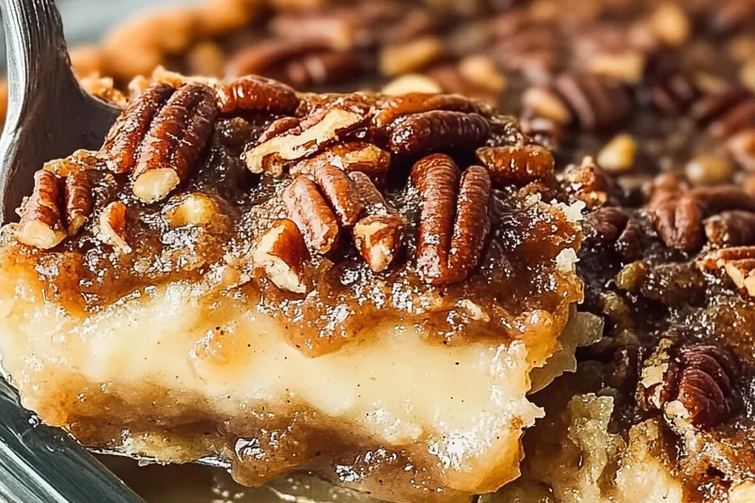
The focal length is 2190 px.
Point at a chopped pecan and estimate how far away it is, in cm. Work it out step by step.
Location: (295, 62)
Edges: (229, 60), (360, 65)
Apparent size = sqrt((360 - 229)^2 + (65 - 60)^2) = 131 px
Physical size: about 2.9 cm
Distance = focal length * physical size / apparent size = 2190 * 2.9 / 131 = 48.5 cm
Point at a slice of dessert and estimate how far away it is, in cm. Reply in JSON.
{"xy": [294, 285], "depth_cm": 35.1}
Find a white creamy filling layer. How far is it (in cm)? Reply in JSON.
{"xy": [280, 375], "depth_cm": 35.5}
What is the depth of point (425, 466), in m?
0.357
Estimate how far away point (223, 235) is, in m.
0.360
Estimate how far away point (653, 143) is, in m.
0.473
